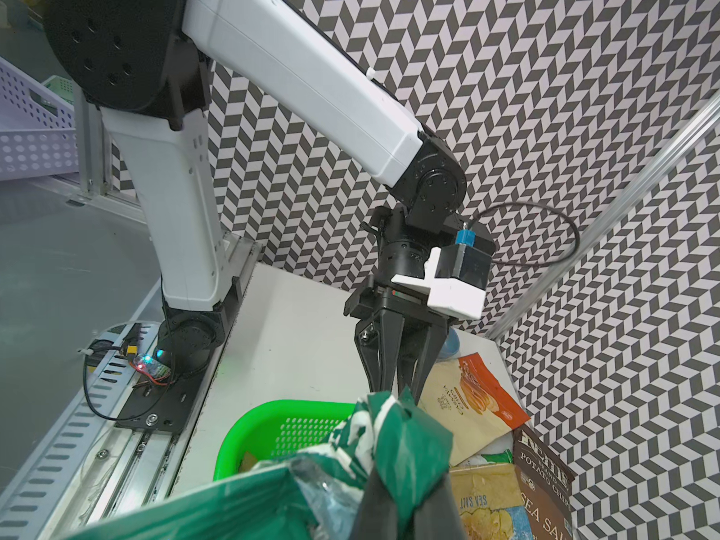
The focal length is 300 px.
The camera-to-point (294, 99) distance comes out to 23.6 centimetres.
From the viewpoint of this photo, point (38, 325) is 43.2 centimetres away.
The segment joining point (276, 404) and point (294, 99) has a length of 32.9 centimetres.
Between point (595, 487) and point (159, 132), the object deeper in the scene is point (595, 487).
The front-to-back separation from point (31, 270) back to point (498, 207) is 19.3 centimetres.
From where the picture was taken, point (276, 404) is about 39.5 centimetres away.
